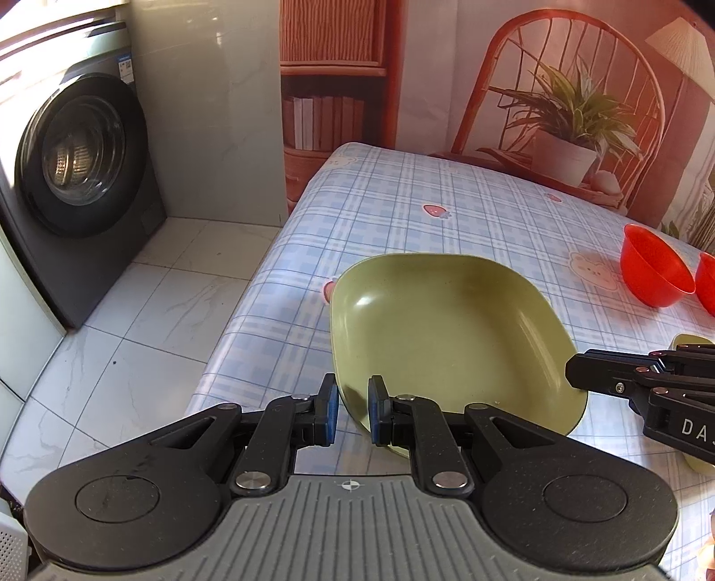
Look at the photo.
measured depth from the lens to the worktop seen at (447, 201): 359 mm
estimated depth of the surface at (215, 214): 1169 mm
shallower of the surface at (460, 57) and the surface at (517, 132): The surface at (460, 57)
